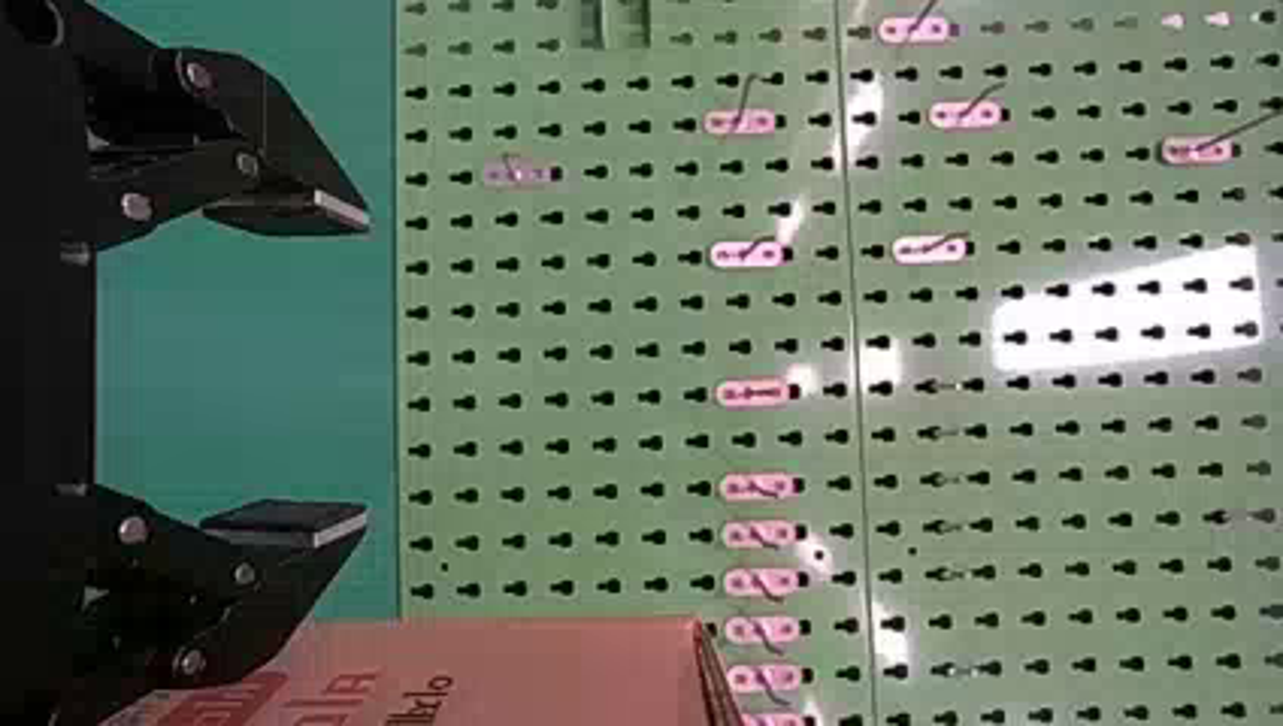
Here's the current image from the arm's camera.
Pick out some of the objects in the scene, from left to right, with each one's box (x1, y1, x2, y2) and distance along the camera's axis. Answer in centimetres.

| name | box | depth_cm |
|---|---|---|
| green metal pegboard | [396, 0, 1283, 726] | 72.4 |
| pink pegboard hook | [481, 154, 560, 191] | 74.1 |
| pink pegboard hook | [705, 109, 778, 136] | 74.0 |
| pink pegboard hook | [711, 239, 790, 269] | 73.1 |
| pink pegboard hook | [714, 378, 796, 408] | 72.5 |
| pink pegboard hook | [720, 472, 802, 502] | 72.0 |
| pink pegboard hook | [723, 520, 799, 551] | 71.8 |
| pink pegboard hook | [723, 569, 808, 602] | 71.7 |
| pink pegboard hook | [723, 614, 802, 644] | 71.5 |
| pink pegboard hook | [726, 662, 805, 693] | 71.3 |
| pink pegboard hook | [893, 233, 968, 266] | 72.9 |
| pink pegboard hook | [929, 100, 1008, 130] | 73.5 |
| pink pegboard hook | [1162, 136, 1235, 166] | 73.0 |

